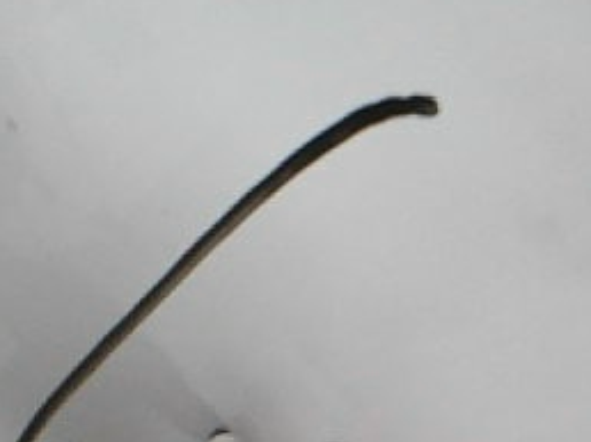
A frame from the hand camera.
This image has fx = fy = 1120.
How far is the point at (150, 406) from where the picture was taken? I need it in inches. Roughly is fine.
Around 8 in.

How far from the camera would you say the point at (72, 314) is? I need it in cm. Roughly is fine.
Around 21 cm.

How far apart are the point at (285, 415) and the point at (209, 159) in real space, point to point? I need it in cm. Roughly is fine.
Around 5 cm.

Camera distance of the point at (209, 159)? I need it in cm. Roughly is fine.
Around 20 cm.

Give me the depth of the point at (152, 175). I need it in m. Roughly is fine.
Around 0.20 m.

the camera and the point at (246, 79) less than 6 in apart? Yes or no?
No.

